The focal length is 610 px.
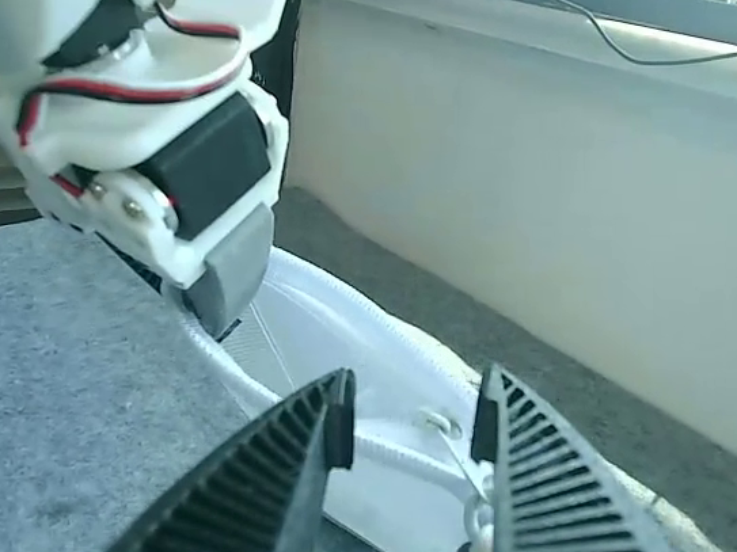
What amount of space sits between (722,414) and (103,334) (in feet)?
1.520

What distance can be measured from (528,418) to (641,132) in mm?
399

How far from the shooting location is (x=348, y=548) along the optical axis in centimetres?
32.9

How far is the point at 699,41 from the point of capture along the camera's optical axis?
0.373 m

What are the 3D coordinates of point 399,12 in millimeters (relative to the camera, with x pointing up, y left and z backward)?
(243, -29, -564)

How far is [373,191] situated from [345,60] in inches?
5.73

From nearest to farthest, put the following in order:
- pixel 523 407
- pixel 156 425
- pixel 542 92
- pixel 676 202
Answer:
1. pixel 523 407
2. pixel 156 425
3. pixel 676 202
4. pixel 542 92

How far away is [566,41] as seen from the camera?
0.439 m

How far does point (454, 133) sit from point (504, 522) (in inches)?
20.65

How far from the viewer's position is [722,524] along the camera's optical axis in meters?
0.378

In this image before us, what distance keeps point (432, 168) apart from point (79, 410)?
376mm

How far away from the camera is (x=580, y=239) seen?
50.1cm

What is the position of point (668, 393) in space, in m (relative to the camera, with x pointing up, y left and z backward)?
(-0.093, -0.236, -0.472)

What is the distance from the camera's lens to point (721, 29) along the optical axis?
370mm

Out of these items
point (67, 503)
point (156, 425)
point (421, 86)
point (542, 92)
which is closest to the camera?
point (67, 503)

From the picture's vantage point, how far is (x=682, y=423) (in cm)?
46.3

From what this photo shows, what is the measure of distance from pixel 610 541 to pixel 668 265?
0.421m

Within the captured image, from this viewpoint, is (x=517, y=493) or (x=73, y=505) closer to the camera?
(x=517, y=493)

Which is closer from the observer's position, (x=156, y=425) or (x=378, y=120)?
(x=156, y=425)

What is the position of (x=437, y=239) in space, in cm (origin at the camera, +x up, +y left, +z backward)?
(3.8, -7.1, -62.2)

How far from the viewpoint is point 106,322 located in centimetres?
48.3

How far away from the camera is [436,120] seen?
589mm

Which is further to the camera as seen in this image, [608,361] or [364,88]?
[364,88]
